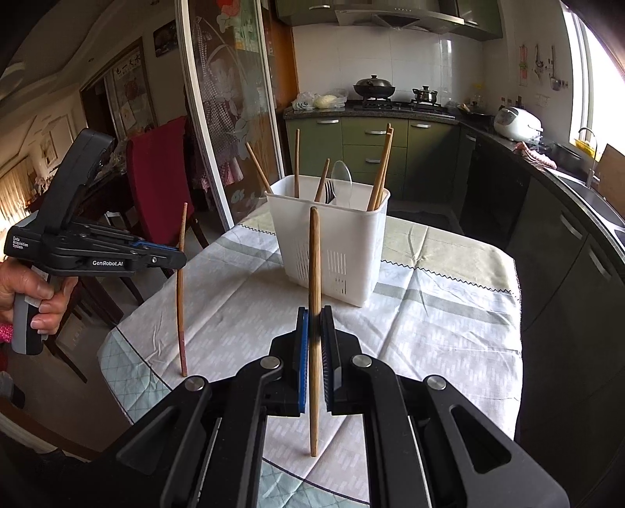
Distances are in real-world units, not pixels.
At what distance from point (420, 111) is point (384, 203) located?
5.395ft

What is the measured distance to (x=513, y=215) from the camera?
0.79 m

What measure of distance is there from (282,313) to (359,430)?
19.3 cm

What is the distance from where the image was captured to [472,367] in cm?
23.1

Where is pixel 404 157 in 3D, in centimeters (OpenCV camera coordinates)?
(68.1, -72.8, 154.8)

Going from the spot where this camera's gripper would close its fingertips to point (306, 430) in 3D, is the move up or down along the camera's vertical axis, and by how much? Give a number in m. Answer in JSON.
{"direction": "down", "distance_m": 0.149}

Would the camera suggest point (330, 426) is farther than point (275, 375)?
Yes

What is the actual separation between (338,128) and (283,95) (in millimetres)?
526

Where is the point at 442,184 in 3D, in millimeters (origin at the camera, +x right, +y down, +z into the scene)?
(1023, -568, 1605)

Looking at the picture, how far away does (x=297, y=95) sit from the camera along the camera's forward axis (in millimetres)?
1775

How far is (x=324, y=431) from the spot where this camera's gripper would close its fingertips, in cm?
16.9

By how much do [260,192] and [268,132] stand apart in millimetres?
424

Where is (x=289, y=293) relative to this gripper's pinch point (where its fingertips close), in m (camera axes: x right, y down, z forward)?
(-0.033, 0.018, 0.236)

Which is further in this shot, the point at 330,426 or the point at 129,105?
the point at 129,105

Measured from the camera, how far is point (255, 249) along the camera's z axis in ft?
1.51

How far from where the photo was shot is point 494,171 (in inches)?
36.01

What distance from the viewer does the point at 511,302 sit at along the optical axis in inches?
11.19

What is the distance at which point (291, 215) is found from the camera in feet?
0.92

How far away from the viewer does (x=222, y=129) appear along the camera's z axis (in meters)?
0.87

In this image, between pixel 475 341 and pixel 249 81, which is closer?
pixel 475 341

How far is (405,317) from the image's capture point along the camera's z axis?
305 mm

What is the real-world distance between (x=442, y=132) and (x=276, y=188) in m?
1.62

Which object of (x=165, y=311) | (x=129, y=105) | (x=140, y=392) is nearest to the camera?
(x=140, y=392)

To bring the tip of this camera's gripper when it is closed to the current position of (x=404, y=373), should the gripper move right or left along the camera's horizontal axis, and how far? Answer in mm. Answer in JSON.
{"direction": "right", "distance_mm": 110}

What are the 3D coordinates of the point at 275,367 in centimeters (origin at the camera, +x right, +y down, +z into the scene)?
(-1.2, 3.7, 7.4)

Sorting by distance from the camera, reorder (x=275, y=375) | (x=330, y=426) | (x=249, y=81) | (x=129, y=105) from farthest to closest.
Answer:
1. (x=129, y=105)
2. (x=249, y=81)
3. (x=330, y=426)
4. (x=275, y=375)

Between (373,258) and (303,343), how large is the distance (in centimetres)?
19.9
